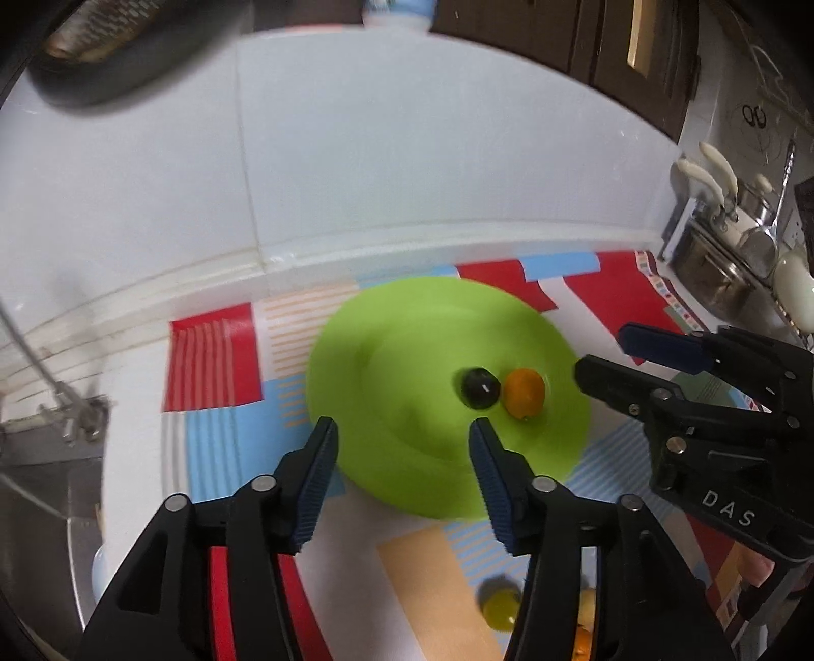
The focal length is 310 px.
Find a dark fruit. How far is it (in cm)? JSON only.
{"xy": [478, 384], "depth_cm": 21.2}
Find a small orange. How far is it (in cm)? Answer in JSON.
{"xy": [524, 386], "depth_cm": 20.6}
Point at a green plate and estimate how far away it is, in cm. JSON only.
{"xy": [388, 359], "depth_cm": 24.2}
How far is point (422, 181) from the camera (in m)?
0.254
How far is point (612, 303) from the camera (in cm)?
33.4
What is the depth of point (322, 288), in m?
0.278
